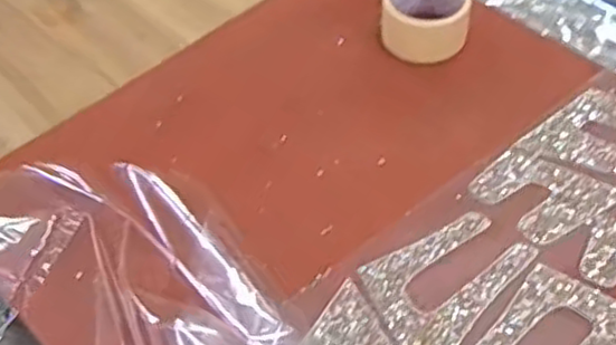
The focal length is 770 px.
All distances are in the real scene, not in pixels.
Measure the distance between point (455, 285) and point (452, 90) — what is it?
0.789ft

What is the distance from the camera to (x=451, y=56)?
2.738ft

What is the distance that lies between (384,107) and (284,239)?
19.5cm

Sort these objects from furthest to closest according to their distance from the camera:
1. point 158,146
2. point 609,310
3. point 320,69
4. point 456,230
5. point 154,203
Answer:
1. point 320,69
2. point 158,146
3. point 456,230
4. point 609,310
5. point 154,203

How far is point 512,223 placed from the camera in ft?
2.247

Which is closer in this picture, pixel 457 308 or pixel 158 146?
pixel 457 308

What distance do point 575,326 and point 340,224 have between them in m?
0.218

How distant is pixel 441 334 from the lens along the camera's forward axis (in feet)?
2.024

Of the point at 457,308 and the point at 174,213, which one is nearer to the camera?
the point at 174,213

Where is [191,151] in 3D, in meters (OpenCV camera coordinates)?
(-0.115, -0.020, 0.766)

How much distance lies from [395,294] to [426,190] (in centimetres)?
11.9

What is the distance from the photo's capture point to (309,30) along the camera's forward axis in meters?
0.878

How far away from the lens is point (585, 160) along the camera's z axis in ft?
2.398

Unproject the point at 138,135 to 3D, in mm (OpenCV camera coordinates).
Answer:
(-170, -36, 779)

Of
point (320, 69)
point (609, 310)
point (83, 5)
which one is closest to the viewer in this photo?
point (609, 310)

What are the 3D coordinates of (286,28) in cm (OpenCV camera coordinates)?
(-2.4, -16.2, 88.3)

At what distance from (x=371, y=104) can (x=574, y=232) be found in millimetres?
247

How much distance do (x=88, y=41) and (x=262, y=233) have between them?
389mm

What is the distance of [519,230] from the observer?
26.77 inches

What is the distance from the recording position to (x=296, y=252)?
0.679 metres

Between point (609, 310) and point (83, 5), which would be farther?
point (83, 5)

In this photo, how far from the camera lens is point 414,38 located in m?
0.831

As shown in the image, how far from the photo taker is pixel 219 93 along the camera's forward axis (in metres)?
0.814
